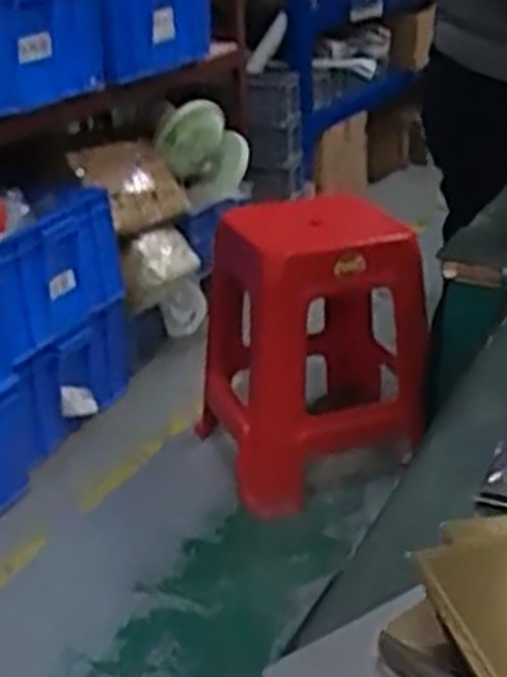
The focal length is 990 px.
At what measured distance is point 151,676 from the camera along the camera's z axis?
4.505 feet

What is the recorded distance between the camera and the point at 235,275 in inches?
71.05

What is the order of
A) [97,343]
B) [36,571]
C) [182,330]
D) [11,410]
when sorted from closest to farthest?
1. [36,571]
2. [11,410]
3. [97,343]
4. [182,330]

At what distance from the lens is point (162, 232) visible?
2.194 meters

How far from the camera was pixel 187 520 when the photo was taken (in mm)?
1725

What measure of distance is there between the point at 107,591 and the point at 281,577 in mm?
275

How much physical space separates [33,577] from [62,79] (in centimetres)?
86.9

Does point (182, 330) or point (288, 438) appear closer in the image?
point (288, 438)

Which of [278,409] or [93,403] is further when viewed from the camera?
[93,403]

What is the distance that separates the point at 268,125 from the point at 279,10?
1.526ft

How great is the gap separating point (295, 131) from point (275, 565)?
4.606 feet

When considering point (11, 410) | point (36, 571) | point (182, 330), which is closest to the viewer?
point (36, 571)

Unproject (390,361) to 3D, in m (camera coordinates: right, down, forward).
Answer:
(0.285, 0.049, 2.036)

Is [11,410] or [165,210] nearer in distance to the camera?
[11,410]

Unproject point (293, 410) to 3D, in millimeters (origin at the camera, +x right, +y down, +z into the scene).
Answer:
(71, 127, 1724)

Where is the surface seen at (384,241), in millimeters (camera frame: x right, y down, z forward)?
(223, -164, 1668)

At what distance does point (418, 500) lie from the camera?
46.8 cm

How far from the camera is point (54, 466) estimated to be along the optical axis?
1.946 metres

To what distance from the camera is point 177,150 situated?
238.5 centimetres

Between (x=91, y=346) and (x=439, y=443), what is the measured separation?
159.2cm

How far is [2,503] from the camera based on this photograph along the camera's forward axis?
1.802 m

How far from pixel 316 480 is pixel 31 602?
552 millimetres

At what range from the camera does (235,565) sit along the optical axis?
1602 millimetres
